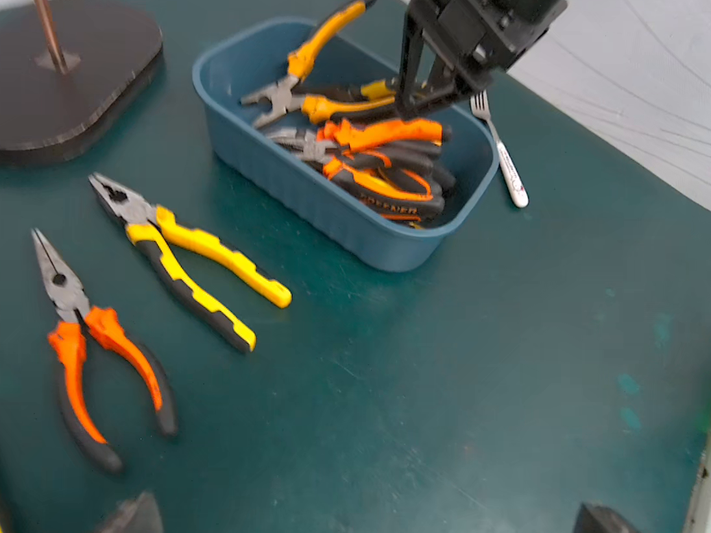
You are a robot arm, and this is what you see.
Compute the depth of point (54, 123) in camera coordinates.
34.9 cm

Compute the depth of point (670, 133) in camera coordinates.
54.1 cm

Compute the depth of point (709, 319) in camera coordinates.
41.2 cm

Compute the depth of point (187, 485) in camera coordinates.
24.7 cm

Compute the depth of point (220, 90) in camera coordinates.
38.6 cm

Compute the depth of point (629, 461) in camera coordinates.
31.1 cm

